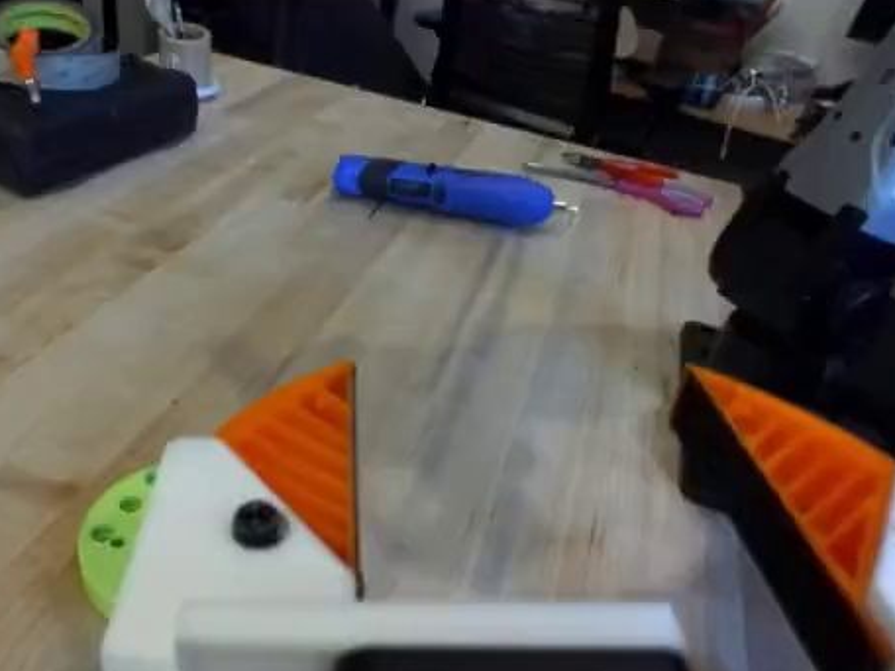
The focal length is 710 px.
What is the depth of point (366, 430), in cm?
41.8
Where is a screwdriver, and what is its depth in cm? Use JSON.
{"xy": [505, 199], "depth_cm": 64.4}
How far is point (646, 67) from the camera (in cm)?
193.0
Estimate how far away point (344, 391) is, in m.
0.171
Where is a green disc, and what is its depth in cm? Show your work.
Position in the image: (112, 518)
Edges: (87, 593), (129, 476)
Size in the image = √((129 − 87)² + (593 − 476)²) = 124 px
Physical size ≈ 5.8 cm
Distance = focal length × physical size ÷ size in the image = 710 × 5.8 ÷ 124 = 33.2 cm
